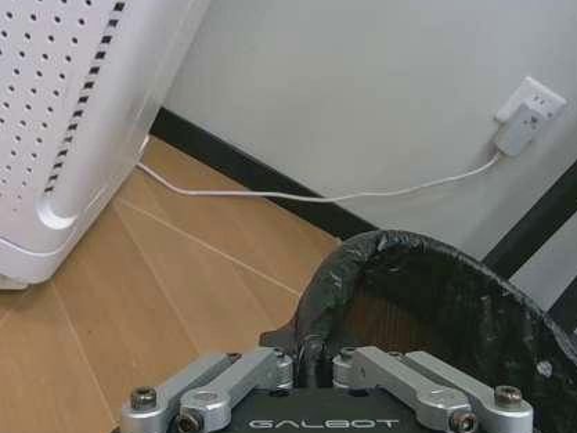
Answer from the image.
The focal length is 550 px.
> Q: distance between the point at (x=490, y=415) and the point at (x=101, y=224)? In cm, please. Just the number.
69.4
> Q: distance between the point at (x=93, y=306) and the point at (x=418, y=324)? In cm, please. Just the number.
46.7
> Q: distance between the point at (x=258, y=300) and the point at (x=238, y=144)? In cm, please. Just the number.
33.6
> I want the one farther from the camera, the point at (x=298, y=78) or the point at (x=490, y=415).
point at (x=298, y=78)
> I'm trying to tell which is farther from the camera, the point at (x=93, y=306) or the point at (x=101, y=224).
point at (x=101, y=224)
